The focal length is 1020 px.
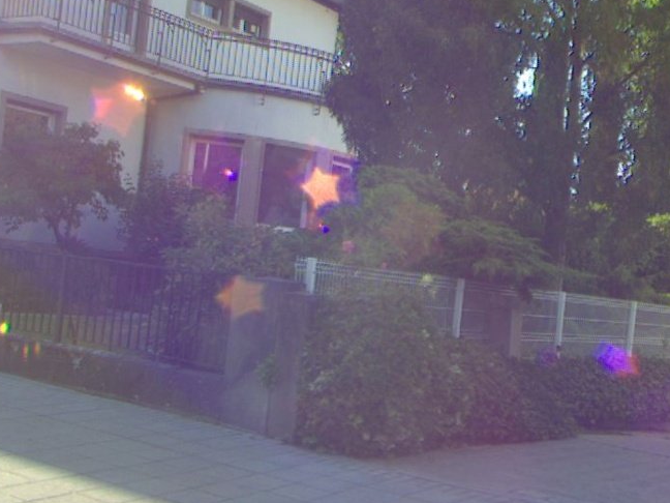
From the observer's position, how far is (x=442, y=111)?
1366cm

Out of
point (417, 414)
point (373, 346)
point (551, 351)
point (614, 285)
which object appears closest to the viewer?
point (373, 346)

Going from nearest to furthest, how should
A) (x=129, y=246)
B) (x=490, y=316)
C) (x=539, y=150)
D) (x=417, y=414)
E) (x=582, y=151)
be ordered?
(x=417, y=414) < (x=490, y=316) < (x=582, y=151) < (x=539, y=150) < (x=129, y=246)

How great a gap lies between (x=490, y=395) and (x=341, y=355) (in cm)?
185

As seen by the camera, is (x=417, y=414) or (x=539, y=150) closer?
(x=417, y=414)

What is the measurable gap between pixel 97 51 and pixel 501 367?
1128 cm

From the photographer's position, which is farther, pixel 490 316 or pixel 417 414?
pixel 490 316

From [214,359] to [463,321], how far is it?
9.09 ft

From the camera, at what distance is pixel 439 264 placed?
10100 mm

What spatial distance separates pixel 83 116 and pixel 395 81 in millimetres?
8404

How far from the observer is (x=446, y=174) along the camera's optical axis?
44.3 ft

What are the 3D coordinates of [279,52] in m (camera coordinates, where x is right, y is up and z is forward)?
(-1.06, 3.81, 20.70)

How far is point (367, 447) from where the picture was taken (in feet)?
23.8

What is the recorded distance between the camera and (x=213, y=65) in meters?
22.4

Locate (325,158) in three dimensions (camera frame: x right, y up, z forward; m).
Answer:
(-0.16, 1.83, 21.16)

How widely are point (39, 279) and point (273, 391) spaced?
8.69 m

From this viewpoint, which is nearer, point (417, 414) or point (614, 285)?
point (417, 414)

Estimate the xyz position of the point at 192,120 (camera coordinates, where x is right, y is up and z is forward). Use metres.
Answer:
(-2.78, 2.48, 20.68)

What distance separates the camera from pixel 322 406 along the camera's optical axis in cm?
722

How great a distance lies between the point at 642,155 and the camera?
13.6m

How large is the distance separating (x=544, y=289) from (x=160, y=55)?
510 inches

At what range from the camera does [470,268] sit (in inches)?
396

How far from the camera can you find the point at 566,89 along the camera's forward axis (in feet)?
44.5
